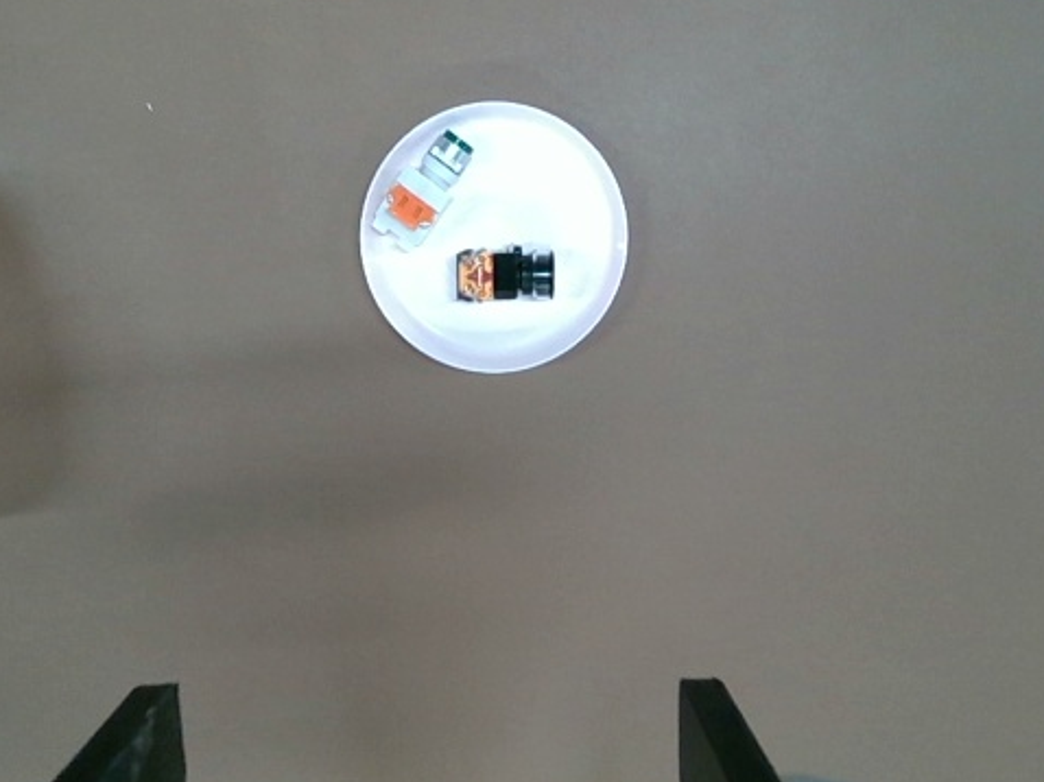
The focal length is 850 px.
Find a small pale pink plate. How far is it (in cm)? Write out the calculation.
Location: (525, 330)
Edges: (493, 103), (493, 372)
Apparent size = 372 - 103 = 269 px
True size ~ 18.4 cm
Distance from the camera = focal length * true size / apparent size = 850 * 18.4 / 269 = 58.1 cm
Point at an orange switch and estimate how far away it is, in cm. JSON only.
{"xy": [503, 269], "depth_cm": 57.8}
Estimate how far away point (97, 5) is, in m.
0.574
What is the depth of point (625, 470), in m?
0.627
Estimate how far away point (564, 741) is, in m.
0.674
